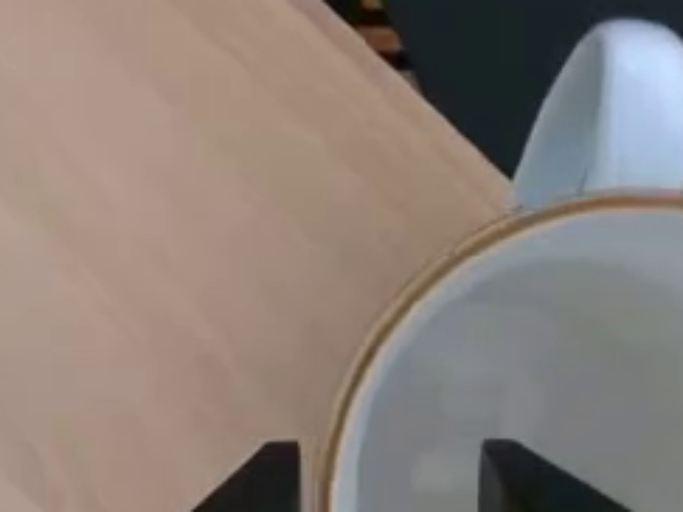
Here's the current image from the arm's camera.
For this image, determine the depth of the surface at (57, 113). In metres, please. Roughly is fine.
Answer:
0.25 m
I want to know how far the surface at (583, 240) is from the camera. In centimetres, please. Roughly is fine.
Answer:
15 cm
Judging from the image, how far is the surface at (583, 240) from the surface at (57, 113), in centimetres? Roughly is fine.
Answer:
16 cm
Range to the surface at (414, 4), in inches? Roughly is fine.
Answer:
48 in
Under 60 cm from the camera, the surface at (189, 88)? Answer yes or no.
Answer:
Yes
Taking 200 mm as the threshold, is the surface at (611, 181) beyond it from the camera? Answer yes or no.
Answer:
No
